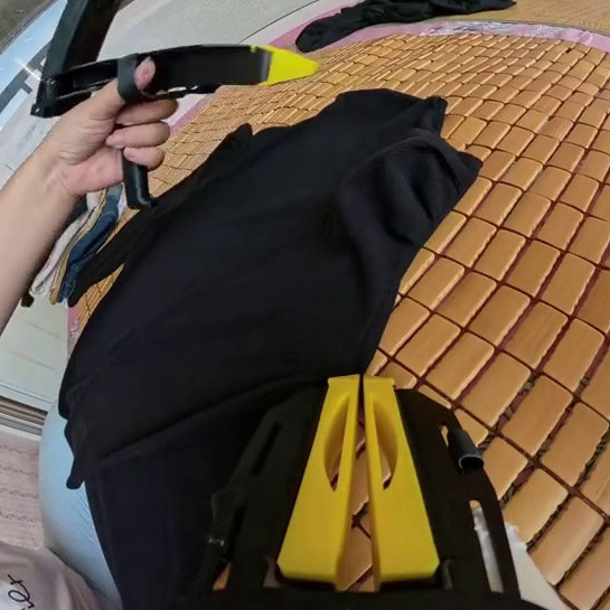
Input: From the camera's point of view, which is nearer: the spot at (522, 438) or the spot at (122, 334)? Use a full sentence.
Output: Of the spot at (522, 438) and the spot at (122, 334), the shallower in depth is the spot at (522, 438).
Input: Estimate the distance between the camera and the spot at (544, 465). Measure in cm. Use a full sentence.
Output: The camera is separated from the spot at (544, 465) by 10.4 cm.
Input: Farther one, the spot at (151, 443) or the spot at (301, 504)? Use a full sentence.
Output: Between the spot at (301, 504) and the spot at (151, 443), the one that lies farther from the camera is the spot at (151, 443).
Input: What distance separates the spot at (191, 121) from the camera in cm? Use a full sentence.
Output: Measured from the camera, the spot at (191, 121) is 91.4 cm away.
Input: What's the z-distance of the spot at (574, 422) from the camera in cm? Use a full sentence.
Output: The spot at (574, 422) sits 10.5 cm from the camera.
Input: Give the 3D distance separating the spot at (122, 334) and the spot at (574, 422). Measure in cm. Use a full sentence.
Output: Going straight from the spot at (122, 334) to the spot at (574, 422) covers 44.6 cm.
